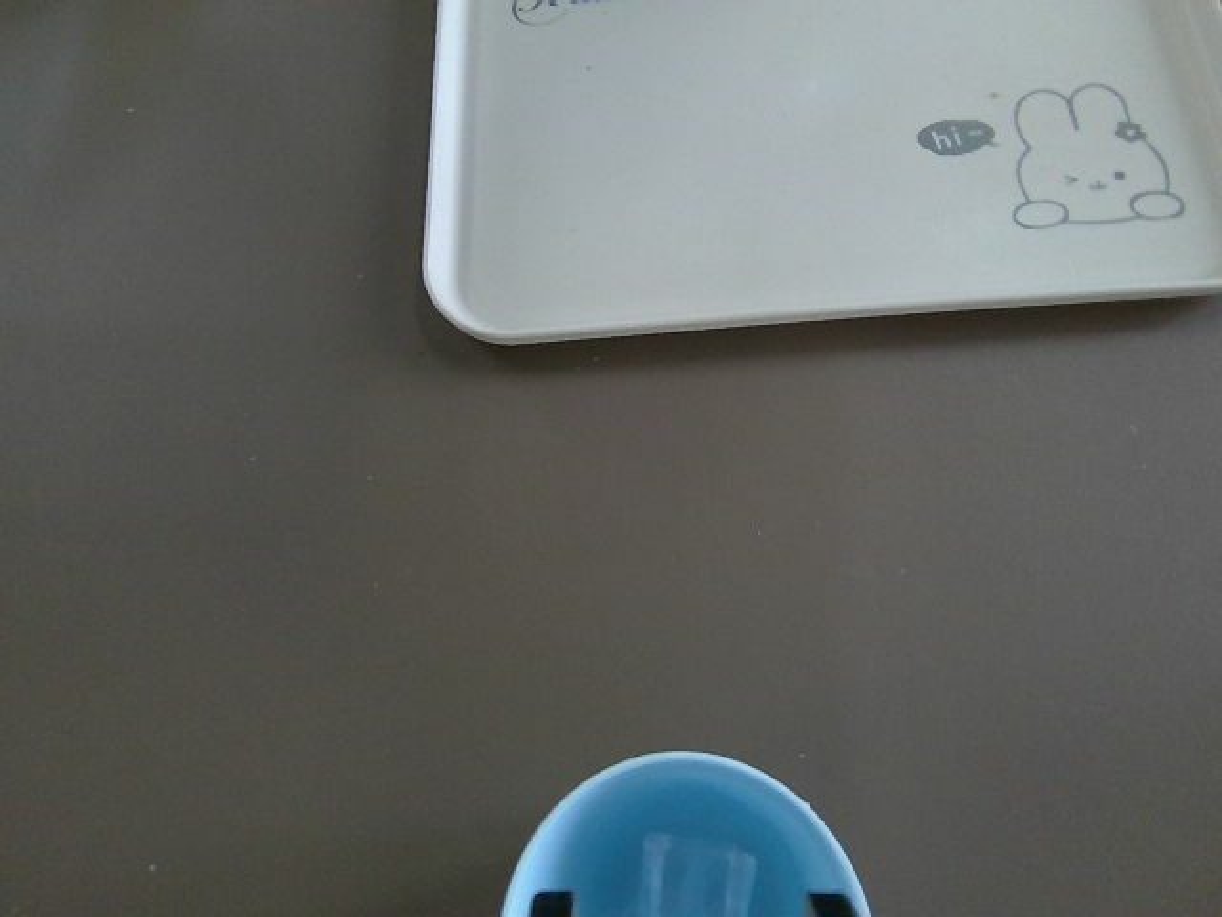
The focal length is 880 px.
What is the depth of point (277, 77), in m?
0.38
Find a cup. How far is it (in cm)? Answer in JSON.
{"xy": [575, 862], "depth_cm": 21.8}
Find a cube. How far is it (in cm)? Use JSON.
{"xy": [692, 885], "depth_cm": 23.7}
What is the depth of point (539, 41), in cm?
37.4
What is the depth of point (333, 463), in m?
0.31
